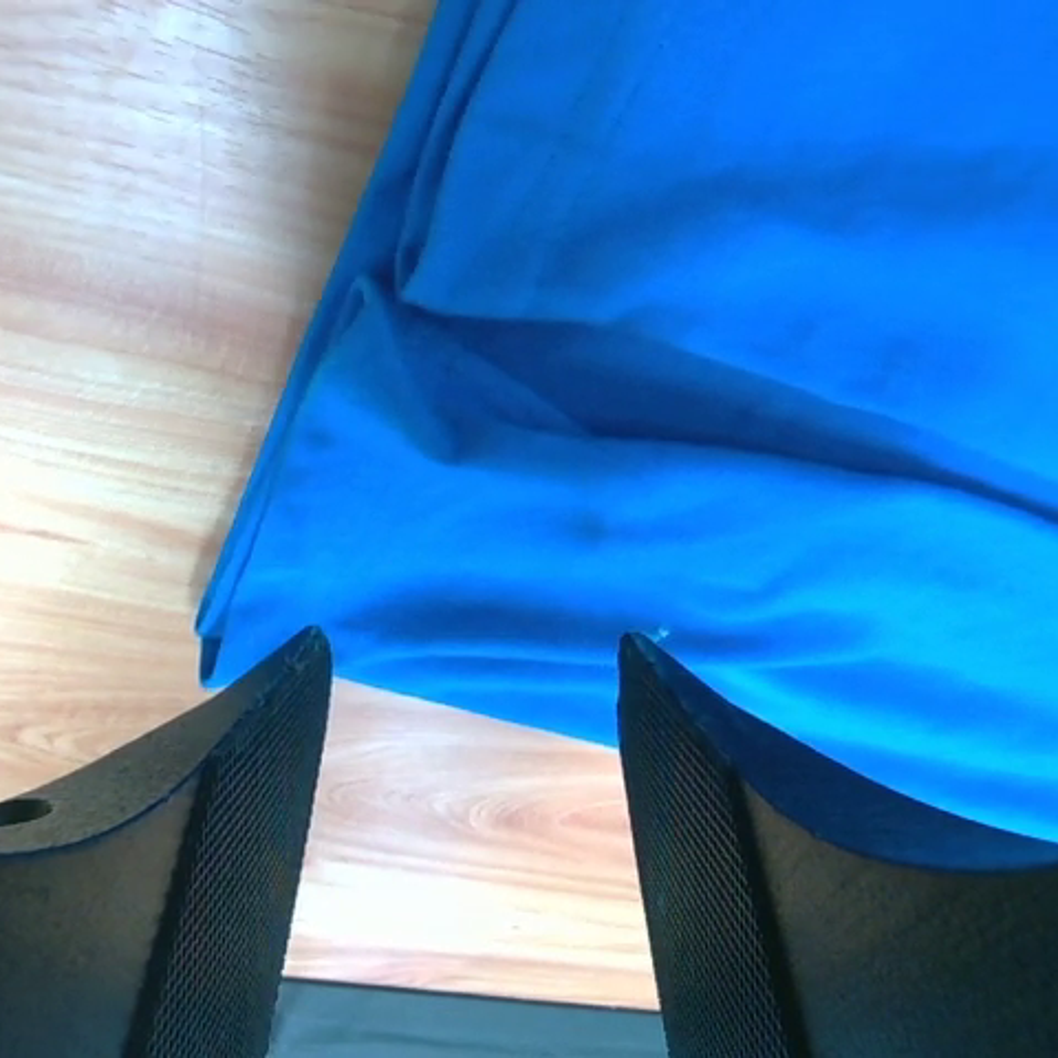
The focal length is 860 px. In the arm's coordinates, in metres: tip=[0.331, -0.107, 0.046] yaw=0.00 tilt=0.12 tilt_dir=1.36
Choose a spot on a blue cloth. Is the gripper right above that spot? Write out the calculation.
Blue cloth: at (739, 336)
Going straight down, the gripper lands at: (469, 531)
Offset right in the image: about 0.044 m
Offset up in the image: about 0.046 m
Image right, in the arm's axes = (cos(yaw), sin(yaw)) = (cos(0.00), sin(0.00)) = (1.000, 0.000)
Image up, in the arm's axes = (-sin(yaw), cos(yaw)) = (0.000, 1.000)
Move = offset right * image right + offset up * image up = 0.044 * (1.000, 0.000) + 0.046 * (0.000, 1.000) = (0.044, 0.046) m
New position = tip + move = (0.331, -0.107) + (0.044, 0.046) = (0.375, -0.061) m
Length of the move = sqrt(0.044^2 + 0.046^2) = 0.064 m
Lined up (within 0.02 m)? 0.064 >= 0.02, so no
